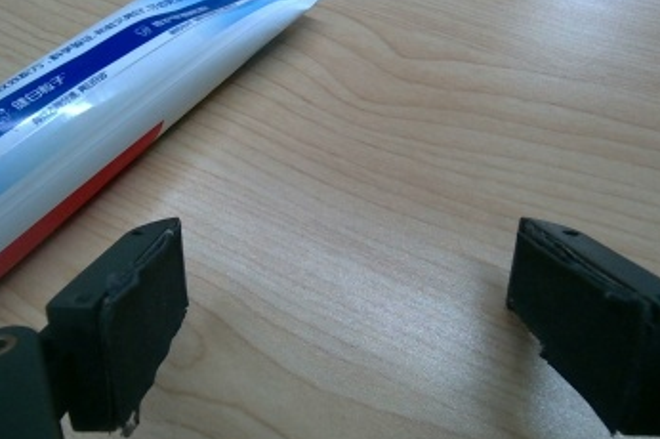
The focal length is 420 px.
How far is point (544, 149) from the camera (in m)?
0.127
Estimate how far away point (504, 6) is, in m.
0.159
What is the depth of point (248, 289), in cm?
11.4
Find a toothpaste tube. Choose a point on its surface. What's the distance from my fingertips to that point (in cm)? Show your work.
Where the fingertips would meet: pixel (343, 239), depth ≈ 11.2 cm
Toothpaste tube: pixel (12, 163), depth ≈ 10.5 cm
Forward = object depth - fingertip depth = 10.5 - 11.2 = -0.7 cm
Right of the fingertips ≈ -8.5 cm
Down from the fingertips ≈ -2.0 cm
Total distance = √(forward² + right² + down²) = √((-0.7)² + (-8.5)² + (-2.0)²) = 8.8 cm
